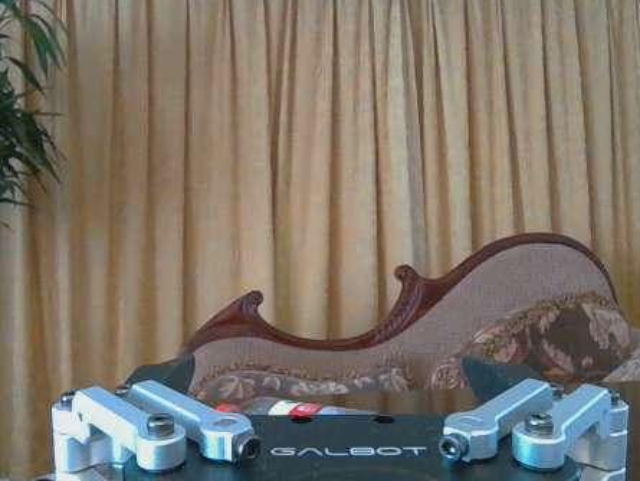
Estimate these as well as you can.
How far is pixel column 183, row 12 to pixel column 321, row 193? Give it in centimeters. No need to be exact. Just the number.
105
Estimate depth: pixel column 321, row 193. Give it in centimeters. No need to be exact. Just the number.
261
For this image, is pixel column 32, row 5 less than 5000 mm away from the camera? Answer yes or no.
yes
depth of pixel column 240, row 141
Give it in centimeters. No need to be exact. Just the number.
259
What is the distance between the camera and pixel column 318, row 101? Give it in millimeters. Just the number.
2622
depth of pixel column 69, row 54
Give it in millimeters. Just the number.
2496
